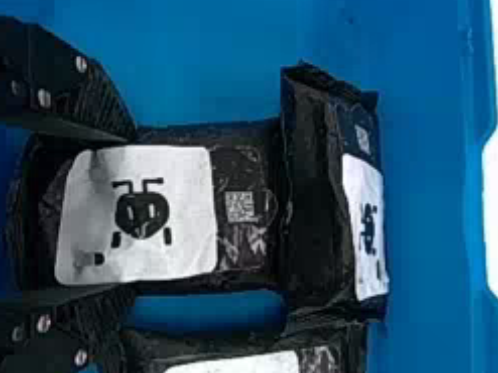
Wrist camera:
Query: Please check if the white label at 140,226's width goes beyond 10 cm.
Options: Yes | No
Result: No
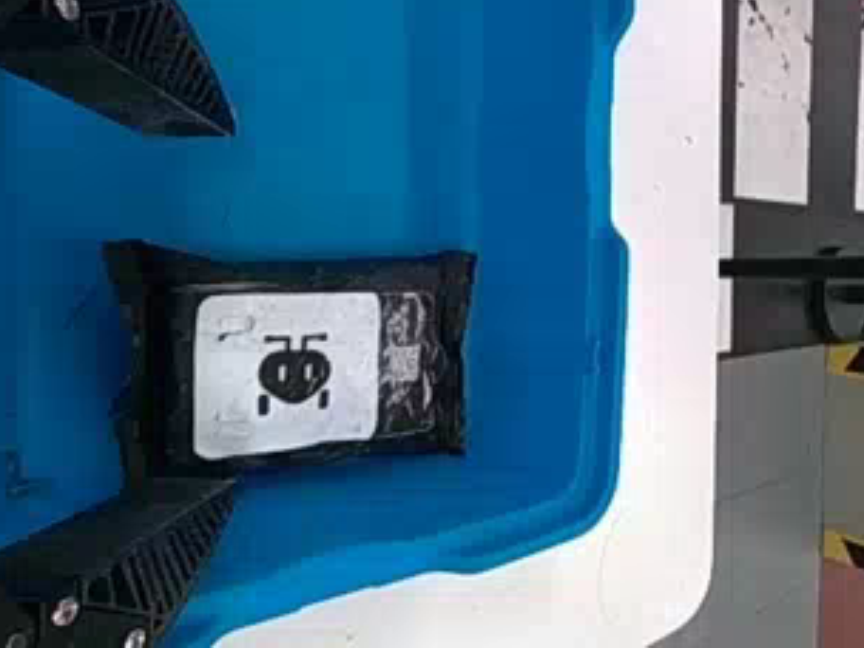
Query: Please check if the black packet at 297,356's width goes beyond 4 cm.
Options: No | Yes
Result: Yes
